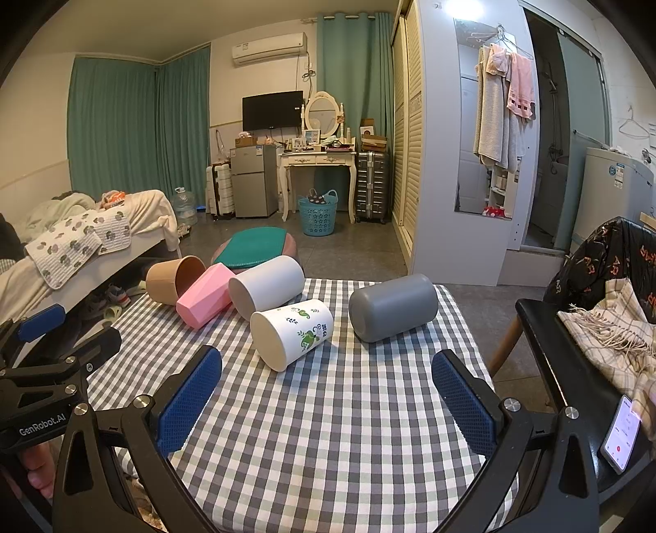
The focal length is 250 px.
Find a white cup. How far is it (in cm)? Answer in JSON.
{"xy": [283, 333], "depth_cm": 24.4}
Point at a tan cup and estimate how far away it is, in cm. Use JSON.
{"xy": [169, 278], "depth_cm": 33.2}
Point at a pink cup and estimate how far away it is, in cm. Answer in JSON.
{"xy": [208, 294], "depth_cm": 33.4}
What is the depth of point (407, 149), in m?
1.70
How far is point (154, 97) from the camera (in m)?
2.27
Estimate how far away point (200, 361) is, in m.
0.09
